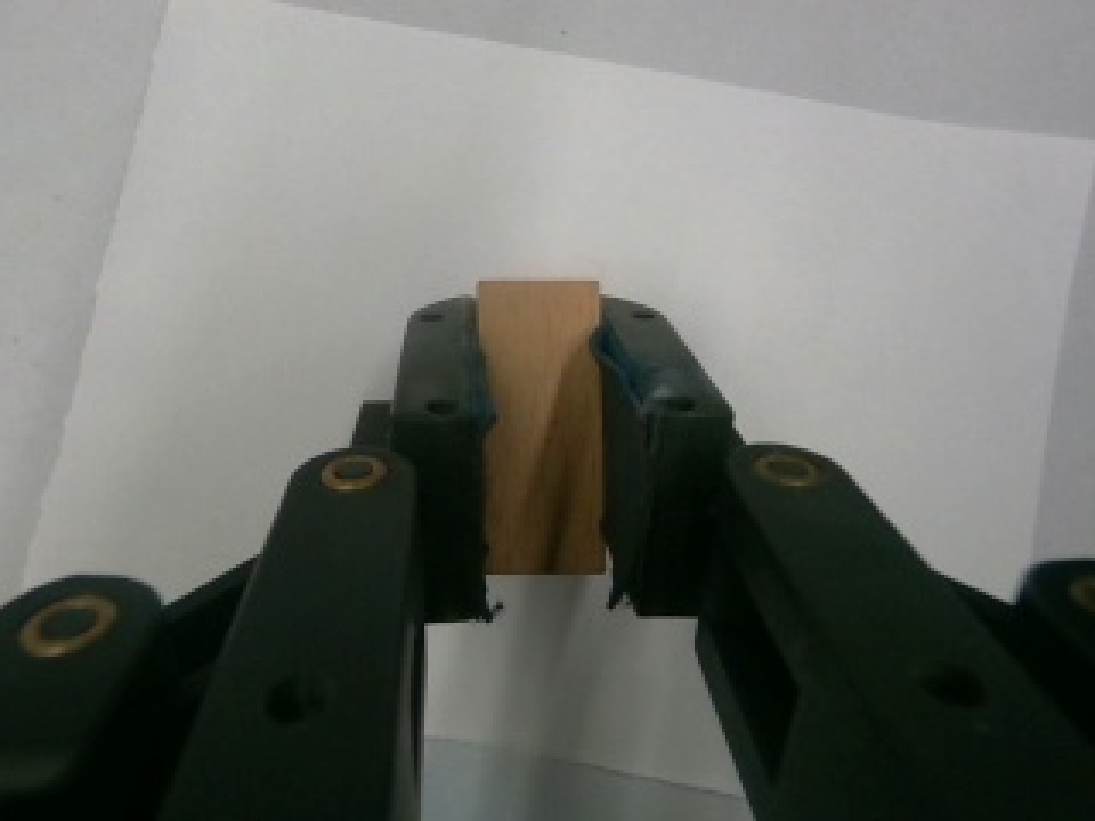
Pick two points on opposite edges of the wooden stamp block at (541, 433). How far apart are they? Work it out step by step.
Actual size ≈ 3.8 cm
Endpoints: (538, 281), (544, 571)
Size in the image = √((544 − 538)² + (571 − 281)²) = 290 px
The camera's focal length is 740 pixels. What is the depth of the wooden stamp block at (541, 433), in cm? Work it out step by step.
Depth = focal length × actual size ÷ size in the image = 740 × 3.8 ÷ 290 = 9.7 cm
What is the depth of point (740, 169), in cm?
11.4
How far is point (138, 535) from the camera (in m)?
0.110
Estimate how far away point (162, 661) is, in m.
0.061
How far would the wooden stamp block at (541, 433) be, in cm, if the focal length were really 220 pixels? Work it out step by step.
Depth = focal length × actual size ÷ size in the image = 220 × 3.8 ÷ 290 = 2.9 cm
